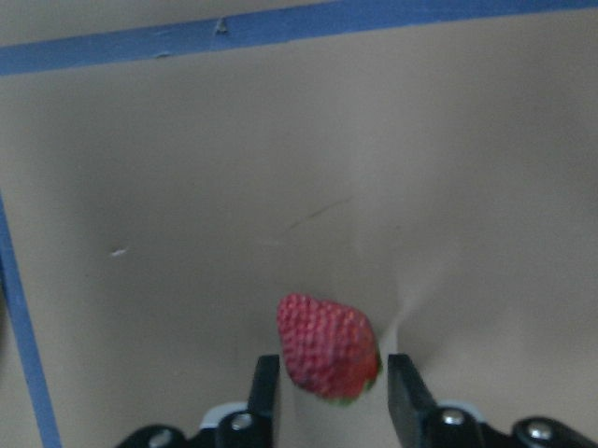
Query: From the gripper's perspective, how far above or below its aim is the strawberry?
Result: Up 1.8 cm
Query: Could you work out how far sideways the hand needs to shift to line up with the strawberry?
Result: Left 0.2 cm
